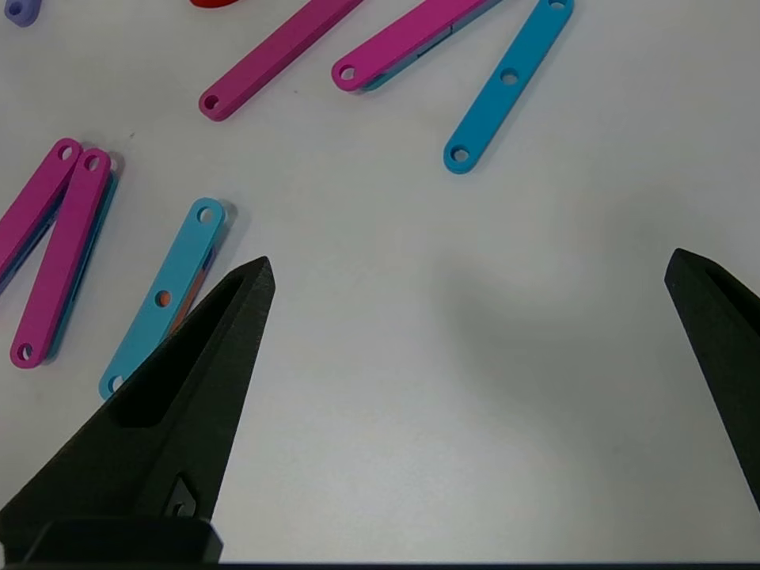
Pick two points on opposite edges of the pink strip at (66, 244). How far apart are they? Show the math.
Actual span ≈ 12.8 cm
Opposite edges: (24, 367), (100, 150)
Span in the image = √((100 - 24)² + (367 - 150)²) = 230 px
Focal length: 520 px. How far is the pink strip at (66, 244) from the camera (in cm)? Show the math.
Depth = focal length × actual span / span in the image = 520 × 12.8 / 230 = 28.9 cm
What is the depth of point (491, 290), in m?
0.26
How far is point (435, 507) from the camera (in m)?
0.24
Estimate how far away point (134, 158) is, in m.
0.30
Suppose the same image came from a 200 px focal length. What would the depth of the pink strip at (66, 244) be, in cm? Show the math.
Depth = focal length × actual span / span in the image = 200 × 12.8 / 230 = 11.1 cm
